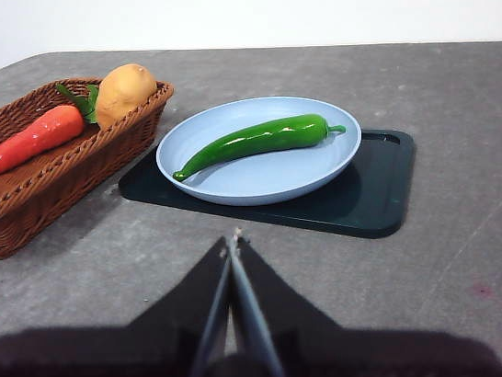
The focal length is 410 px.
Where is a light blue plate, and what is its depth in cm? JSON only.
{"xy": [271, 177], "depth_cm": 38.4}
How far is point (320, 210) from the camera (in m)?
0.34
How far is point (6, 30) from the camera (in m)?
0.94
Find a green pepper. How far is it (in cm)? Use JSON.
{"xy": [306, 130], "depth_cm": 40.4}
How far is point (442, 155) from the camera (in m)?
0.39
